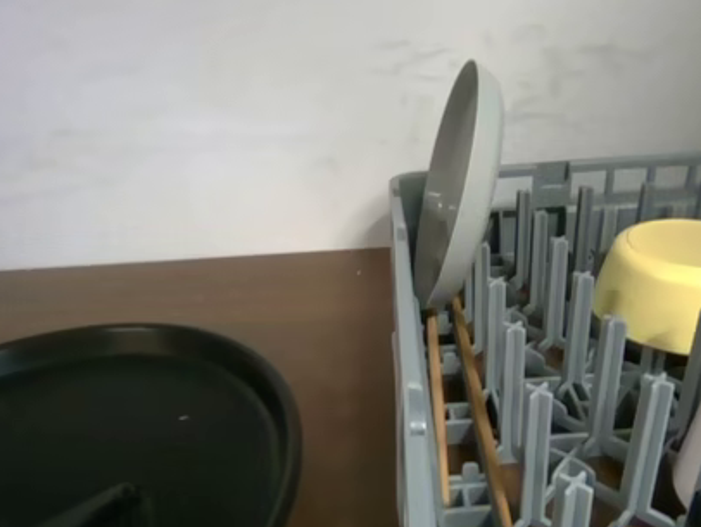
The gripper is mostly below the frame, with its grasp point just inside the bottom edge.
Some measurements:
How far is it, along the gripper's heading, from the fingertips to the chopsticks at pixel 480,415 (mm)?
The chopsticks at pixel 480,415 is 208 mm ahead.
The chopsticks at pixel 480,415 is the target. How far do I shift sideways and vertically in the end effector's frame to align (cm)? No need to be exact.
Move the gripper 4 cm right and 13 cm down.
